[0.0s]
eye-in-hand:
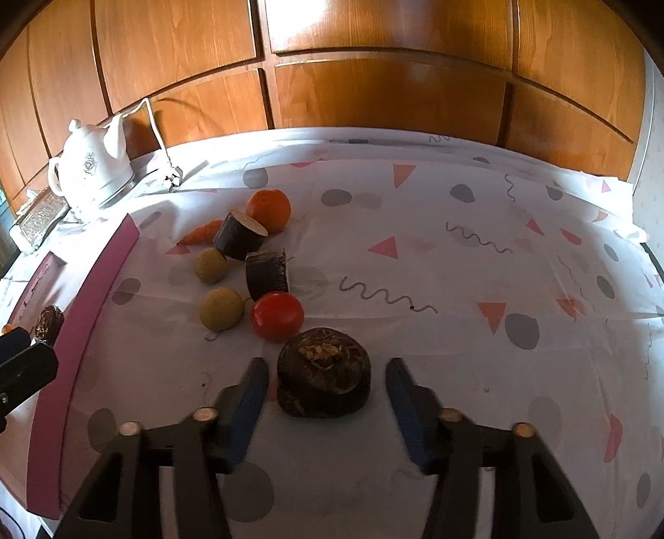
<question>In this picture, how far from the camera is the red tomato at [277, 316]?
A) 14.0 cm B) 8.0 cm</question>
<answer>A) 14.0 cm</answer>
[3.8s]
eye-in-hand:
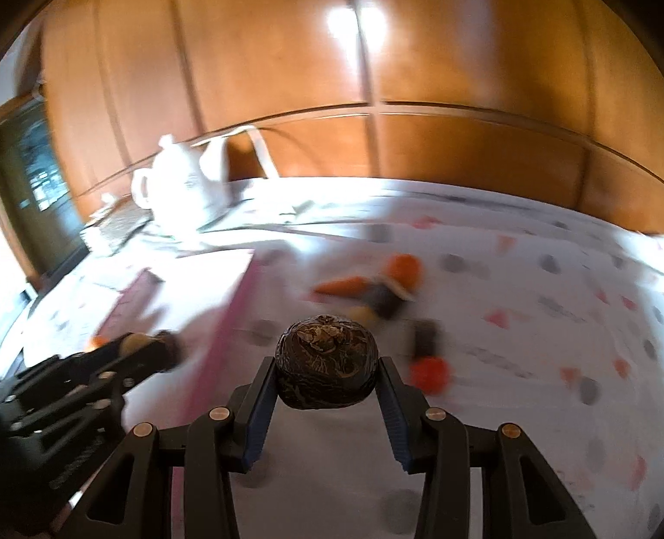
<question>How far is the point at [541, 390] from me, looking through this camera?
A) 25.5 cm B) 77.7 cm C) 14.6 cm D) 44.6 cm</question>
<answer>C) 14.6 cm</answer>
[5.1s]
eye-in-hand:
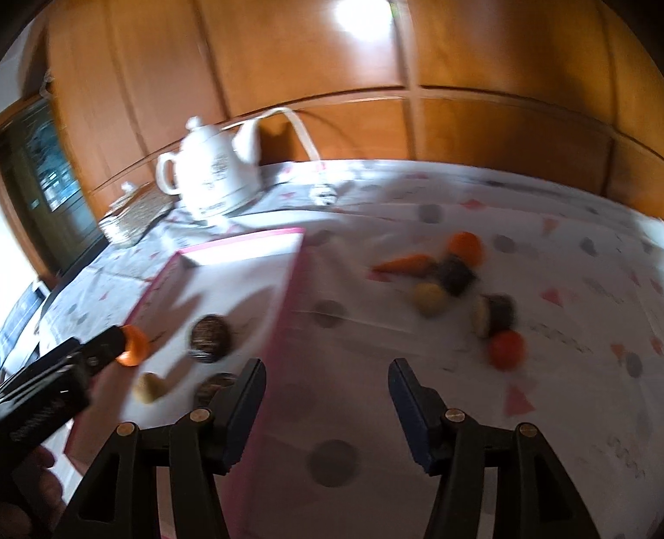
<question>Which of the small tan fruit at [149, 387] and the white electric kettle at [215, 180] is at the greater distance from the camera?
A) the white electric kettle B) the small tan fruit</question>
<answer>A) the white electric kettle</answer>
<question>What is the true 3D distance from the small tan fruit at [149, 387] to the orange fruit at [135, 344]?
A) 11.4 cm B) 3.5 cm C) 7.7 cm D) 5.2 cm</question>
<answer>D) 5.2 cm</answer>
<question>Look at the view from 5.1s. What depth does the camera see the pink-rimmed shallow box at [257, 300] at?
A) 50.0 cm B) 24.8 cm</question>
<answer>B) 24.8 cm</answer>
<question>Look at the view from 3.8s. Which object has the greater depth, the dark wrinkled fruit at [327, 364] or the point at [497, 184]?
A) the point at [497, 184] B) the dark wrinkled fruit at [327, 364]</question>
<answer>A) the point at [497, 184]</answer>
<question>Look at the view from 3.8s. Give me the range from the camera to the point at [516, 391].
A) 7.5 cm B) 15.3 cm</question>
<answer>B) 15.3 cm</answer>
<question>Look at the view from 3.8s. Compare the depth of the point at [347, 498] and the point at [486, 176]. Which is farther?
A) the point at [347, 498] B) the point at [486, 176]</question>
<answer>B) the point at [486, 176]</answer>
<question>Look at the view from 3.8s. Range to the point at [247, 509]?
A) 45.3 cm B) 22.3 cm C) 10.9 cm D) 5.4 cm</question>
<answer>C) 10.9 cm</answer>
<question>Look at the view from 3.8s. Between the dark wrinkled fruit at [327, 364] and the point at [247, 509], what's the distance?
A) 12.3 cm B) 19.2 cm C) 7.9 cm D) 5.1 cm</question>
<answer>A) 12.3 cm</answer>
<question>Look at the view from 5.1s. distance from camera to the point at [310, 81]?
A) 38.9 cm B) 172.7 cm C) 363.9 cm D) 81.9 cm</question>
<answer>A) 38.9 cm</answer>
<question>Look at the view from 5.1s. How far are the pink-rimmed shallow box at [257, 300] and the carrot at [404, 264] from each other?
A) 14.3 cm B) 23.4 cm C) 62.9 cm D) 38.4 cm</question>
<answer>A) 14.3 cm</answer>
